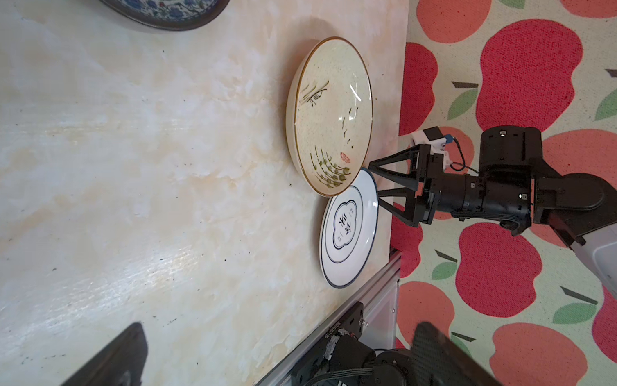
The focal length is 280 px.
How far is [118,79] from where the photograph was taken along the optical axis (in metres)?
0.17

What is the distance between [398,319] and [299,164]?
2.040ft

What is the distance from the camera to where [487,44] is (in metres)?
0.53

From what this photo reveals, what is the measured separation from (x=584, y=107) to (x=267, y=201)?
524mm

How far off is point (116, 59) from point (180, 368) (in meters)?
0.25

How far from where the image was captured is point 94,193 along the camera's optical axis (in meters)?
0.17

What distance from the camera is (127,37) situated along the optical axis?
0.17 metres

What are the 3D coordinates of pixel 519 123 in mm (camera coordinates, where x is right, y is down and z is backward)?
(370, -117, -525)

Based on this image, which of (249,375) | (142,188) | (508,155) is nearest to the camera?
(142,188)

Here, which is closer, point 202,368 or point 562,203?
point 202,368

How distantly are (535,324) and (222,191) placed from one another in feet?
2.12

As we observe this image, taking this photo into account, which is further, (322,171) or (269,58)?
(322,171)

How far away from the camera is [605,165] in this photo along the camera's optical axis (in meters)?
0.48

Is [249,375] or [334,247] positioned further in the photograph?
[334,247]

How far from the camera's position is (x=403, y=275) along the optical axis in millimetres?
725

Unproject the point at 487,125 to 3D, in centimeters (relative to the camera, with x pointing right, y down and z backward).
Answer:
(33.5, -12.1, -55.4)

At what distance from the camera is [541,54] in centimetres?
48.9

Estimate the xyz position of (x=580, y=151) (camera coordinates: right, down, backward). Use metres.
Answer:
(0.434, -0.064, -0.490)

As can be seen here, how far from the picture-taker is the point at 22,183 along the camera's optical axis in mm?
143

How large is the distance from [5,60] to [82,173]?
6.8 cm

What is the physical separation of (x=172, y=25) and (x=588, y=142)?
0.62 m

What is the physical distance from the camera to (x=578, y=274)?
0.53 m

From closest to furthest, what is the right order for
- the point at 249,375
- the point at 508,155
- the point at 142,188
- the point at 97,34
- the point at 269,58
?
the point at 97,34, the point at 142,188, the point at 269,58, the point at 249,375, the point at 508,155
